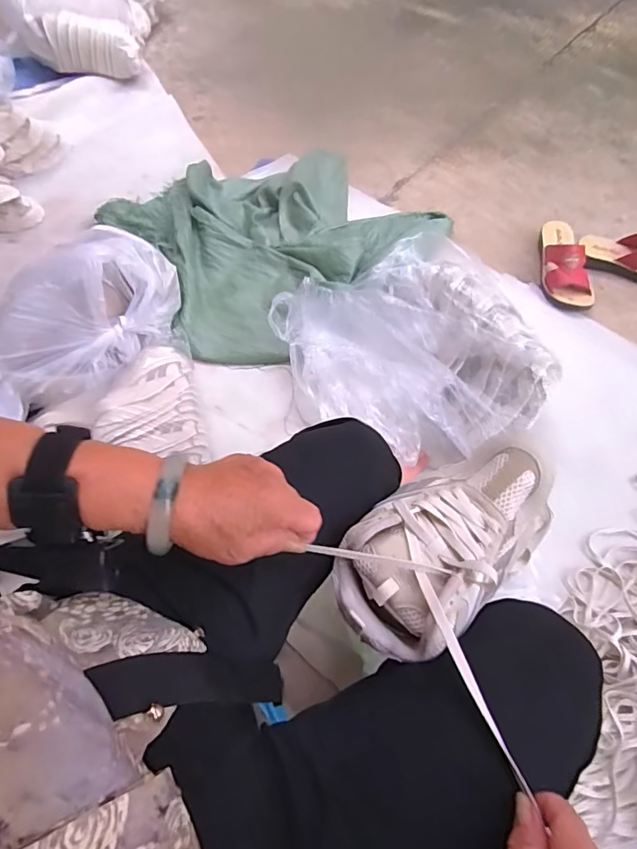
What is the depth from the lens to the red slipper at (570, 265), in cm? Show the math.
Edges: (553, 221), (572, 309)
Physical span across the line of sight: about 18.5 cm
Span in pixels = sqrt((572 - 553)^2 + (309 - 221)^2) = 90 px
Focal length: about 490 px
Depth = focal length * physical span / span in pixels = 490 * 18.5 / 90 = 100.7 cm
